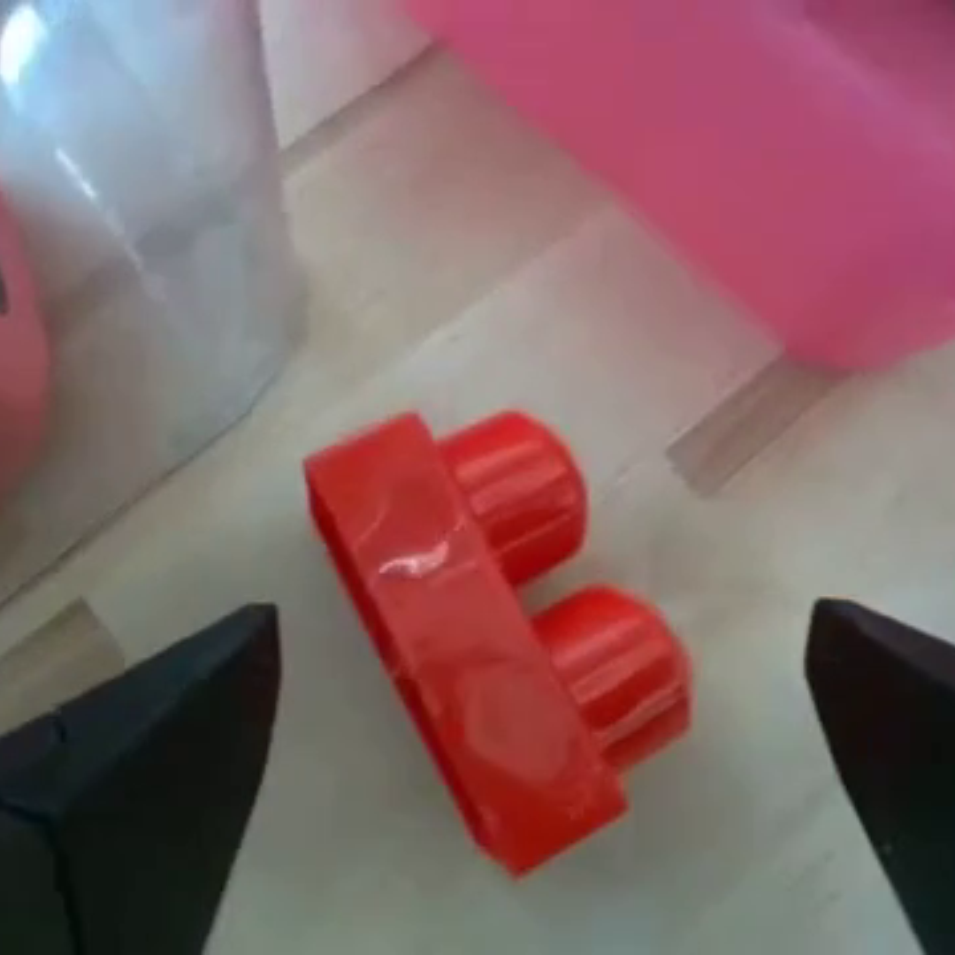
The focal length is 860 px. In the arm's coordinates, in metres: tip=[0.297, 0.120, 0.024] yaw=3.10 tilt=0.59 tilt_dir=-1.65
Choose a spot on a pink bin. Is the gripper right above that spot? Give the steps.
Pink bin: pixel (866, 160)
Going straight down, the gripper lands at: (546, 637)
Error right in the image: about 0.038 m
Error up in the image: about 0.057 m
Image right, in the arm's axes = (cos(yaw), sin(yaw)) = (cos(3.10), sin(3.10)) = (-0.999, 0.042)
Image up, in the arm's axes = (-sin(yaw), cos(yaw)) = (-0.042, -0.999)
Move = error right * image right + error up * image up = 0.038 * (-0.999, 0.042) + 0.057 * (-0.042, -0.999) = (-0.040, -0.055) m
New position = tip + move = (0.297, 0.120) + (-0.040, -0.055) = (0.257, 0.065) m
Distance to move = sqrt((-0.040)^2 + (-0.055)^2) = 0.068 m
Lined up (within 0.02 m)? 0.068 >= 0.02, so no
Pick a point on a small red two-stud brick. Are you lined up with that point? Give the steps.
Small red two-stud brick: pixel (497, 632)
Going straight down, the gripper lands at: (546, 637)
Error right in the image: about -0.007 m
Error up in the image: about 0.001 m
Image right, in the arm's axes = (cos(yaw), sin(yaw)) = (cos(3.10), sin(3.10)) = (-0.999, 0.042)
Image up, in the arm's axes = (-sin(yaw), cos(yaw)) = (-0.042, -0.999)
Move = error right * image right + error up * image up = -0.007 * (-0.999, 0.042) + 0.001 * (-0.042, -0.999) = (0.007, -0.001) m
New position = tip + move = (0.297, 0.120) + (0.007, -0.001) = (0.304, 0.119) m
Distance to move = sqrt(0.007^2 + (-0.001)^2) = 0.007 m
Lined up (within 0.02 m)? 0.007 < 0.02, so yes
